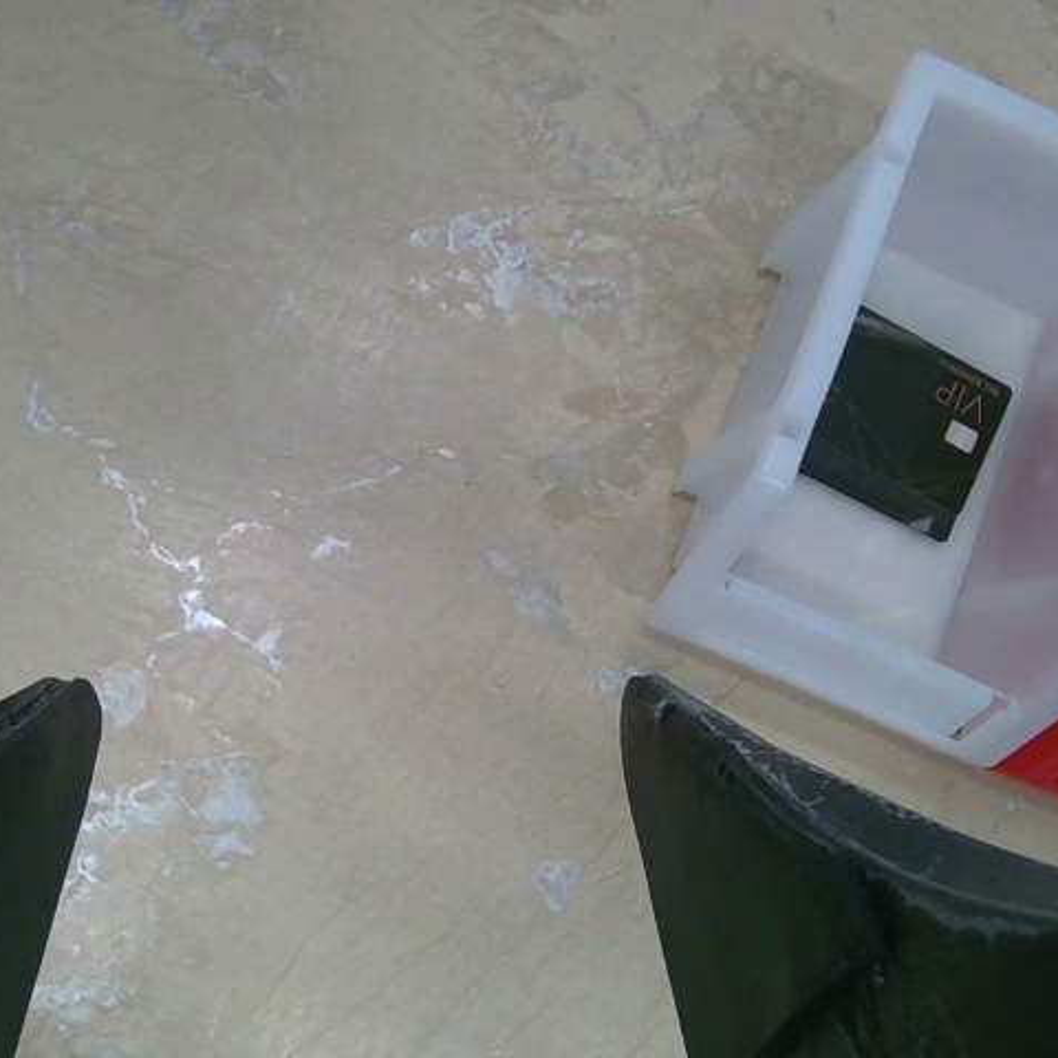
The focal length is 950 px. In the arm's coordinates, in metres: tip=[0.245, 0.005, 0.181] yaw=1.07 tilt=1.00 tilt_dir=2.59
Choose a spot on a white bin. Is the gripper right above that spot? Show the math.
White bin: at (1034, 243)
Where the gripper would land: (340, 699)
Gap right in the picture ≈ 0.229 m
Gap up in the picture ≈ 0.150 m
Picture right, in the arm's axes = (cos(yaw), sin(yaw)) = (cos(1.07), sin(1.07)) = (0.480, 0.877)
Picture up, in the arm's axes = (-sin(yaw), cos(yaw)) = (-0.877, 0.480)
Move = gap right × picture right + gap up × picture up = 0.229 × (0.480, 0.877) + 0.150 × (-0.877, 0.480) = (-0.022, 0.273) m
Target = tip + move = (0.245, 0.005) + (-0.022, 0.273) = (0.223, 0.278) m
Length of the move = √((-0.022)² + 0.273²) = 0.274 m
Lined up (within 0.02 m)? 0.274 ≥ 0.02, so no
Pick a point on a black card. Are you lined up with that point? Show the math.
Black card: at (913, 413)
Where the gripper would land: (340, 699)
Gap right in the picture ≈ 0.203 m
Gap up in the picture ≈ 0.101 m
Picture right, in the arm's axes = (cos(yaw), sin(yaw)) = (cos(1.07), sin(1.07)) = (0.480, 0.877)
Picture up, in the arm's axes = (-sin(yaw), cos(yaw)) = (-0.877, 0.480)
Move = gap right × picture right + gap up × picture up = 0.203 × (0.480, 0.877) + 0.101 × (-0.877, 0.480) = (0.009, 0.227) m
Target = tip + move = (0.245, 0.005) + (0.009, 0.227) = (0.254, 0.232) m
Length of the move = √(0.009² + 0.227²) = 0.227 m
Lined up (within 0.02 m)? 0.227 ≥ 0.02, so no
